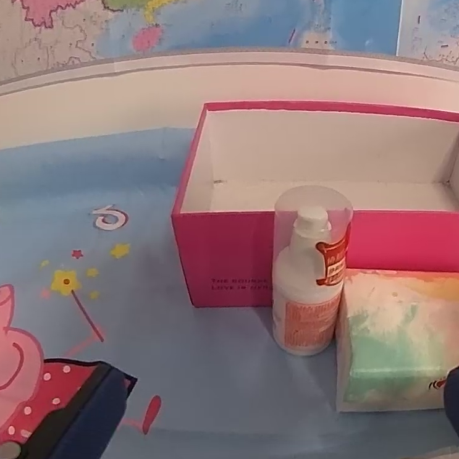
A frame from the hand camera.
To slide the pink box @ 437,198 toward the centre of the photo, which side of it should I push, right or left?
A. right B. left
A. right
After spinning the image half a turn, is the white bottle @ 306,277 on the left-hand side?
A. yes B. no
A. yes
